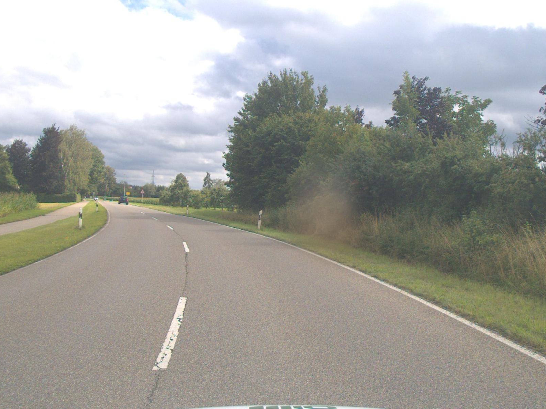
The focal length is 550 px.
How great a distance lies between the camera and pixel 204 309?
793 cm

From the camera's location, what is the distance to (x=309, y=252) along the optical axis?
55.5 ft

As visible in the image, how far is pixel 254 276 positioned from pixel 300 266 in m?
2.29

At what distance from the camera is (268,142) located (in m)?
38.1

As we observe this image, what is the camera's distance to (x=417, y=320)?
732 centimetres

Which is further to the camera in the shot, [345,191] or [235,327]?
[345,191]

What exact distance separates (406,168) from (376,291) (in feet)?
30.1

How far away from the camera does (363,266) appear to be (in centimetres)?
1304

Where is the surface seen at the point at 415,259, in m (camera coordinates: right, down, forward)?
(3.84, 1.42, 14.97)

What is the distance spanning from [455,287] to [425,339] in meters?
5.03

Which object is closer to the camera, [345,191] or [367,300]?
[367,300]

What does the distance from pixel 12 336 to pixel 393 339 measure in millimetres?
4370

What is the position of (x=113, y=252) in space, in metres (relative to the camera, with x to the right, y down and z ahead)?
(-4.84, 1.38, 16.63)

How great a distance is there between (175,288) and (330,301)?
300 centimetres

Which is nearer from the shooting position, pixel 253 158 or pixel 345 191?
pixel 345 191

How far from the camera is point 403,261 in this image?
15.0 metres

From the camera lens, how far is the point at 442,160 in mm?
16360

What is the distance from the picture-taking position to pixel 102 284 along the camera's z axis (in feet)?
33.9

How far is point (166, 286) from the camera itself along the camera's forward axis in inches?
403

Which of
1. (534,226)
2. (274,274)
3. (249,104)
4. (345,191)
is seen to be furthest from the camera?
(249,104)

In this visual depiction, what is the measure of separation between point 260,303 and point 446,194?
36.2 feet

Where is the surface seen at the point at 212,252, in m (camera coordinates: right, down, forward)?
(-1.86, 1.40, 16.81)

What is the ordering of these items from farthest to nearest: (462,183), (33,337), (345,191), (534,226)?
1. (345,191)
2. (462,183)
3. (534,226)
4. (33,337)
